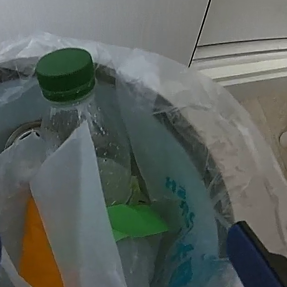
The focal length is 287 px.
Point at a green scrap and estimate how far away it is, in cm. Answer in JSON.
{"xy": [136, 220], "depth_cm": 19.2}
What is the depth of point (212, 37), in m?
0.376
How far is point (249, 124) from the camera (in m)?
0.131
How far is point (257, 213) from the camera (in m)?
0.122
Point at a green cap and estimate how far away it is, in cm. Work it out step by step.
Position in the image: (66, 75)
Edge pixels: (40, 86), (94, 65)
Apparent span = sqrt((94 - 40)^2 + (86 - 65)^2) = 58 px
Physical span: about 2.9 cm
Distance = focal length * physical span / apparent span = 287 * 2.9 / 58 = 14.3 cm
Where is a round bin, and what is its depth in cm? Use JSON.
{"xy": [189, 133], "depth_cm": 14.2}
